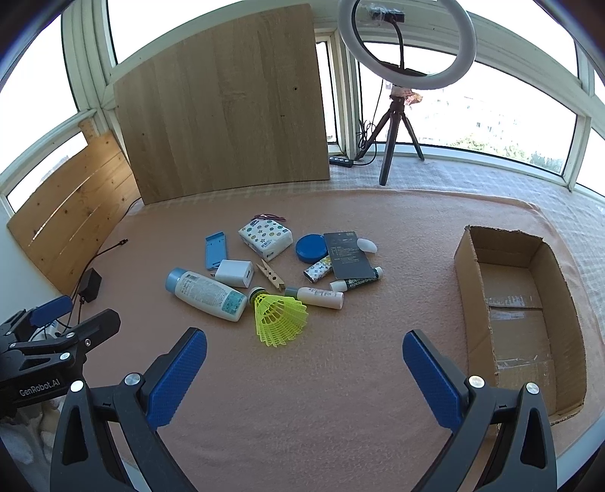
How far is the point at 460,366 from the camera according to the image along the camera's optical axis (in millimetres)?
200

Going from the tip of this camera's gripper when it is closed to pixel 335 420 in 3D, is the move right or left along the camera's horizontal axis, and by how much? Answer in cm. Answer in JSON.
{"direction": "right", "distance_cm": 3.0}

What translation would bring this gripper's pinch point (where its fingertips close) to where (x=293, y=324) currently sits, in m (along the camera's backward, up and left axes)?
(-0.135, -0.035, 0.012)

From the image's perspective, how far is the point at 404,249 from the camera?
324mm

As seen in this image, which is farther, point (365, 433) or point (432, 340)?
point (432, 340)

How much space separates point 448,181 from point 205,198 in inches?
22.86

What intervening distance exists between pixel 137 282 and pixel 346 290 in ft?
1.25

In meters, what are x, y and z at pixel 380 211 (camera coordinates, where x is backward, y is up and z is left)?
(-0.389, 0.091, -0.135)

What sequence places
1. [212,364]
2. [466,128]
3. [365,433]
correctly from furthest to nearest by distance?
[466,128]
[212,364]
[365,433]

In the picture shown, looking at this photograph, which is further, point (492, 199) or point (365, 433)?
point (492, 199)

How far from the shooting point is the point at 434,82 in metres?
0.27

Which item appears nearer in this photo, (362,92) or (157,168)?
(362,92)

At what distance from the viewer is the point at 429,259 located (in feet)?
1.00

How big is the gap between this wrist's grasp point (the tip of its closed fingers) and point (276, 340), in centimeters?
14.1

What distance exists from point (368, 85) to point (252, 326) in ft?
1.86

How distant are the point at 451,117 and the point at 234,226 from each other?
0.63m

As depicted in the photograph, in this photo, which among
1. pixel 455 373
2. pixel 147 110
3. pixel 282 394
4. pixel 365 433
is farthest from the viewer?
pixel 147 110

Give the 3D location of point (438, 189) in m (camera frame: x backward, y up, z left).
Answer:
(-0.416, 0.154, -0.285)

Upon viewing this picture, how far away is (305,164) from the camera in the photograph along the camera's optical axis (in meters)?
0.47

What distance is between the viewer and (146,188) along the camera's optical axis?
541mm

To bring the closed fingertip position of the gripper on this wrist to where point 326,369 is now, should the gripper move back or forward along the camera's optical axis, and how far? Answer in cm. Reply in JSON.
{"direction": "forward", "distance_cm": 10.3}

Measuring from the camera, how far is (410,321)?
25.1cm

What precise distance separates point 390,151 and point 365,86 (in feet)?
0.64

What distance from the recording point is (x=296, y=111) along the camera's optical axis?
39.5 centimetres

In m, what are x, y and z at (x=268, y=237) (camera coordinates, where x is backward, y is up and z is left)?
(-0.340, 0.037, 0.051)

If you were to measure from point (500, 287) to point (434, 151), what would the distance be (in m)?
0.44

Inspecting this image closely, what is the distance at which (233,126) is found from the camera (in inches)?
16.78
